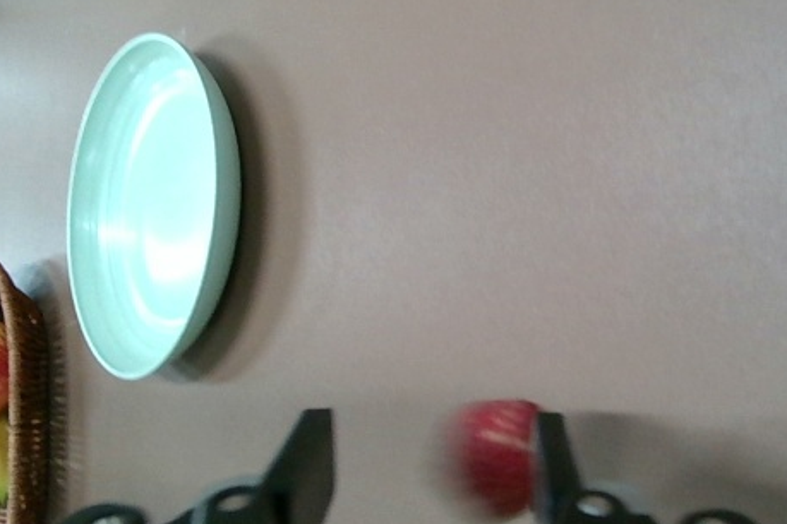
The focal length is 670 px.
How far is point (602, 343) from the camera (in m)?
0.217
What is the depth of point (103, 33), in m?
0.509
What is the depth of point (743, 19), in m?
0.194
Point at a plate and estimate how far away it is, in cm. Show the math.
Pixel: (153, 196)
Edges: (144, 375), (163, 36)
Size in pixels = sqrt((163 - 144)^2 + (375 - 36)^2) = 340 px
True size: about 20.0 cm
Distance = focal length * true size / size in pixels = 670 * 20.0 / 340 = 39.4 cm
